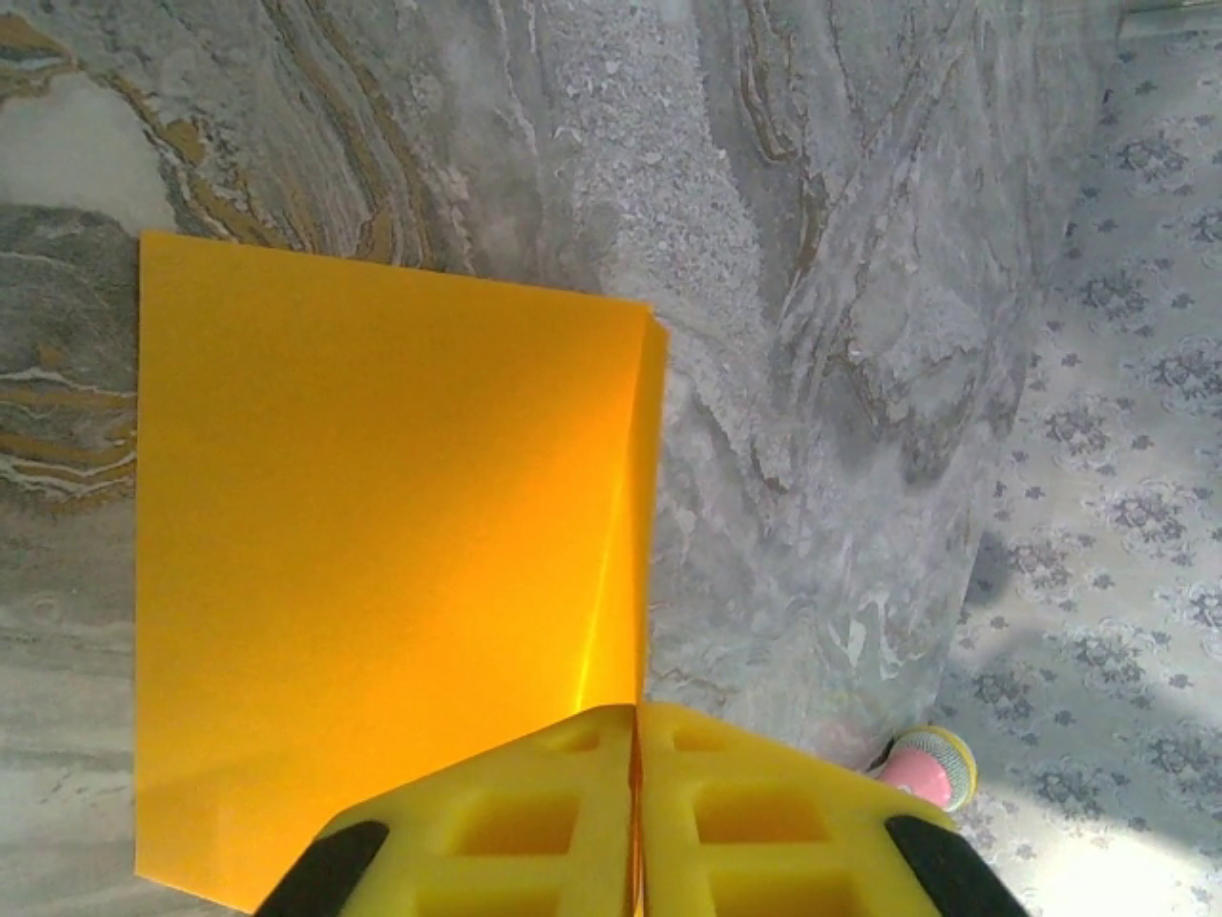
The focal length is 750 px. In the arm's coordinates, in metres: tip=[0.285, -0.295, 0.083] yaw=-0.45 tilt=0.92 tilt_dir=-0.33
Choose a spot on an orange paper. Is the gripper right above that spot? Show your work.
Orange paper: at (396, 472)
Spot straight below the gripper: (356, 596)
Gap right in the picture ≈ 0.010 m
Gap up in the picture ≈ 0.019 m
Picture right, in the arm's axes = (cos(yaw), sin(yaw)) = (cos(-0.45), sin(-0.45)) = (0.900, -0.435)
Picture up, in the arm's axes = (-sin(yaw), cos(yaw)) = (0.435, 0.900)
Move = gap right × picture right + gap up × picture up = 0.010 × (0.900, -0.435) + 0.019 × (0.435, 0.900) = (0.017, 0.013) m
Goal = tip + move = (0.285, -0.295) + (0.017, 0.013) = (0.302, -0.282) m
Length of the move = √(0.017² + 0.013²) = 0.021 m
Lined up (within 0.02 m)? 0.021 ≥ 0.02, so no
